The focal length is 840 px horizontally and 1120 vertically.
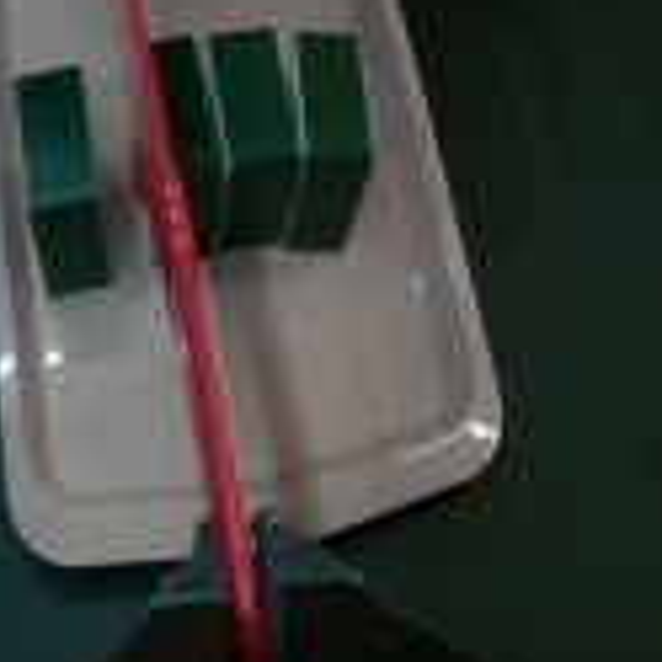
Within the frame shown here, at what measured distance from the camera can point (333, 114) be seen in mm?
245

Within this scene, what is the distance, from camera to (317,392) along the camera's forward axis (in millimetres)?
253

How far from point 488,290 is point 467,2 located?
90 millimetres

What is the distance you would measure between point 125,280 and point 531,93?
0.153 meters

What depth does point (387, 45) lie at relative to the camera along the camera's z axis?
29.6 centimetres

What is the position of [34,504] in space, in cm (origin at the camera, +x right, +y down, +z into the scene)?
(-8.0, 3.5, 21.7)

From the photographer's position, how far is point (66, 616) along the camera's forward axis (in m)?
0.216

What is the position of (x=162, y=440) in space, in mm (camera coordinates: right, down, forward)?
(-49, 24, 238)

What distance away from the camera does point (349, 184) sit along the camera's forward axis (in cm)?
24.7

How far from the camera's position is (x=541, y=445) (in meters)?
0.263

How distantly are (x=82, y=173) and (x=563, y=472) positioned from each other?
0.155 m

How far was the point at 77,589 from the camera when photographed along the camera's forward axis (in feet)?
0.719

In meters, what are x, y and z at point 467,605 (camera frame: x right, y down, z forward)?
(0.038, 0.059, 0.240)

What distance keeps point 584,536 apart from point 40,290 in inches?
6.75

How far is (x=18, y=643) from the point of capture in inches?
8.32

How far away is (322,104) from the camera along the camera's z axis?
0.245 meters

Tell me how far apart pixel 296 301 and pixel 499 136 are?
8.9 cm

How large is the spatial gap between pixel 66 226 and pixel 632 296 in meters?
0.182
